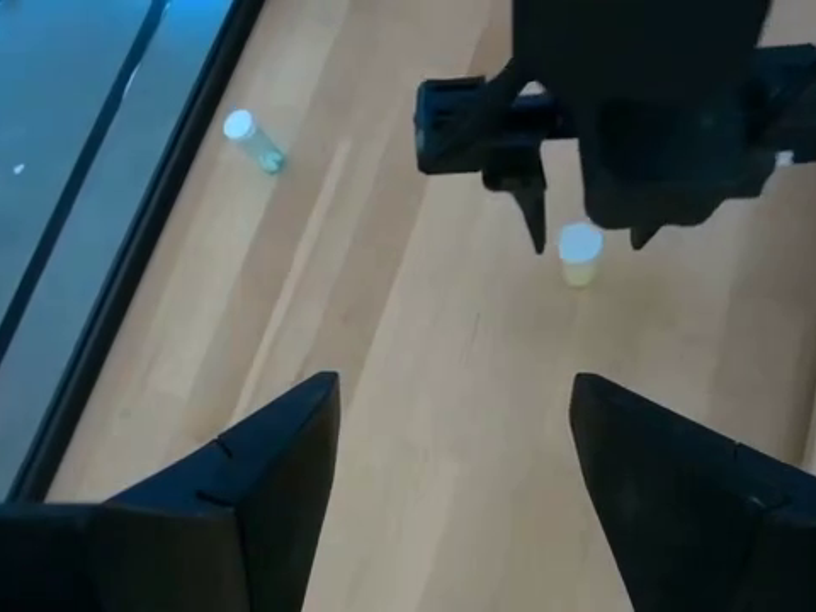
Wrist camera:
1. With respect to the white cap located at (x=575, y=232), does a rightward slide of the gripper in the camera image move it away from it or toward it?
toward it
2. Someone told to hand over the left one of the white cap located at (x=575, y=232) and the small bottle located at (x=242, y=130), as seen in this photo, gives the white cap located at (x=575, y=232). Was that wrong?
yes
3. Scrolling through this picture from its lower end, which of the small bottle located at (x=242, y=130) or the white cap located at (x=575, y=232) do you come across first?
the white cap
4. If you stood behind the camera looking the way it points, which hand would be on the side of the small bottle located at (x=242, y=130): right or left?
left
